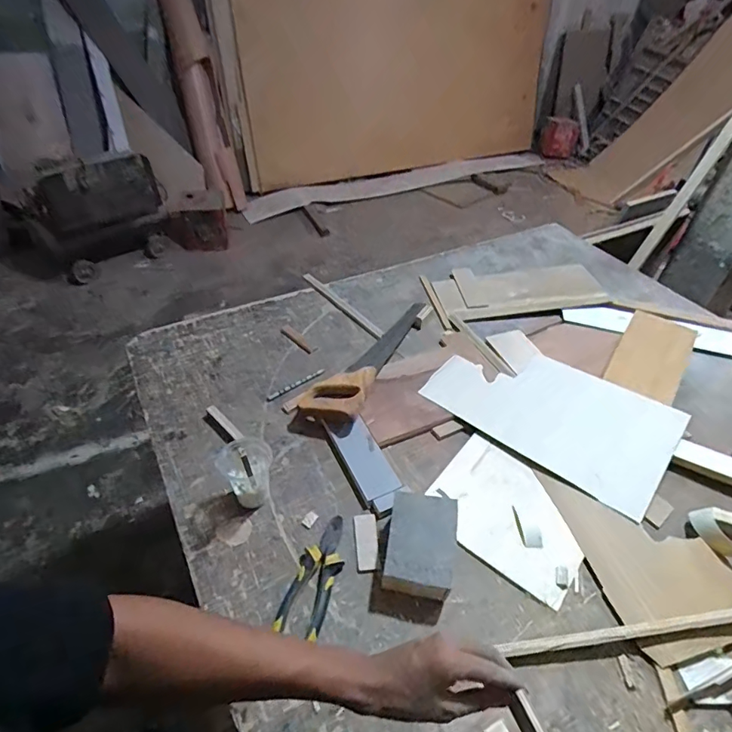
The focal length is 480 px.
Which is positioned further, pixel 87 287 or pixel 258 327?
pixel 87 287

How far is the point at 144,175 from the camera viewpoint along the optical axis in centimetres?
239.6

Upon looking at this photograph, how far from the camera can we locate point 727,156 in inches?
54.77

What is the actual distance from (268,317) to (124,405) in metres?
1.15

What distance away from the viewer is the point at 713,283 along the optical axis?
5.114ft

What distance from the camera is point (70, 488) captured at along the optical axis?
1.61 meters

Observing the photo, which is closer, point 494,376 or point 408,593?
point 408,593

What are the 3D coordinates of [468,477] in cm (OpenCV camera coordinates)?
(15.9, 17.3, 73.7)

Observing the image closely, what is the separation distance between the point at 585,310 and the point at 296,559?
0.81 meters

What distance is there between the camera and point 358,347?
3.101 feet

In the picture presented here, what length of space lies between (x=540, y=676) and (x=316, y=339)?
66.1 cm

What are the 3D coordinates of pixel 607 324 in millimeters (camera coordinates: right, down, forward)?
(523, -89, 1030)

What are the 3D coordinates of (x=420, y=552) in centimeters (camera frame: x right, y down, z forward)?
(6.9, 23.6, 60.2)

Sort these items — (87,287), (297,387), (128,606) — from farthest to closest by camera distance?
(87,287)
(297,387)
(128,606)

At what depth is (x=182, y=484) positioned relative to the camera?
0.73 metres

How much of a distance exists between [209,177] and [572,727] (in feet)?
9.09

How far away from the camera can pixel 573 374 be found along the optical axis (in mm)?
829

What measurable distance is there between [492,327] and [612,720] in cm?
68.5

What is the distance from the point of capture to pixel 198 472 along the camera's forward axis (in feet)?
2.43

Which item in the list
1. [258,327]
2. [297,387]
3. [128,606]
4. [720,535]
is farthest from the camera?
[258,327]

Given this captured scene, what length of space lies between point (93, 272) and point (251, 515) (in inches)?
91.71

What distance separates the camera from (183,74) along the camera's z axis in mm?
2030

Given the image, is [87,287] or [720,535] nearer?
[720,535]
